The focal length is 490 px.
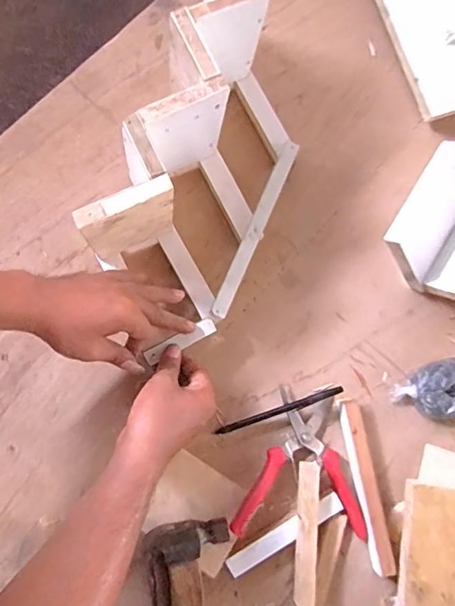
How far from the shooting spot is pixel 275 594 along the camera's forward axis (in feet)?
1.895

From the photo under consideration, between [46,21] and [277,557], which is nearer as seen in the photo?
[277,557]

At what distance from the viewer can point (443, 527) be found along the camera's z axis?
569mm

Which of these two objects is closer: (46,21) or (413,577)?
(413,577)

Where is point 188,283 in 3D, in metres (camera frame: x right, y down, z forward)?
(-0.048, -0.025, 0.575)

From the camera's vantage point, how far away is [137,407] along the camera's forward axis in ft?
1.556

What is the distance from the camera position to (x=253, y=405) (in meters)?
0.590

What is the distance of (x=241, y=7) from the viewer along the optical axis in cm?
45.8

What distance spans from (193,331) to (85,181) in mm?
225

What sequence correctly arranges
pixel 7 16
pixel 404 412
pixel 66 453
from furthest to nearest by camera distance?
pixel 7 16
pixel 404 412
pixel 66 453

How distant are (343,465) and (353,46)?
1.732 feet

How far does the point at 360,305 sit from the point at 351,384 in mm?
96

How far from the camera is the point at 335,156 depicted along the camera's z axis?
0.640 metres

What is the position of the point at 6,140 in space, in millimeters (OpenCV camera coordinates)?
(-276, -203, 565)

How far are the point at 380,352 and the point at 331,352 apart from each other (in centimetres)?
5.9

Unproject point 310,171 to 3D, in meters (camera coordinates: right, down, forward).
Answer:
(0.103, -0.172, 0.634)

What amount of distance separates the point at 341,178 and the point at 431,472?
360 millimetres

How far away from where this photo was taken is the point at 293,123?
0.629 m

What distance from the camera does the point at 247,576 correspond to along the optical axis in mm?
576

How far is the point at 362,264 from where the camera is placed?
0.631 metres

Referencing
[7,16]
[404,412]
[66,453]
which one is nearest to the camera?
[66,453]

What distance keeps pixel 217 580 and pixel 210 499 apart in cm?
8.4

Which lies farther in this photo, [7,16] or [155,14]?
[7,16]
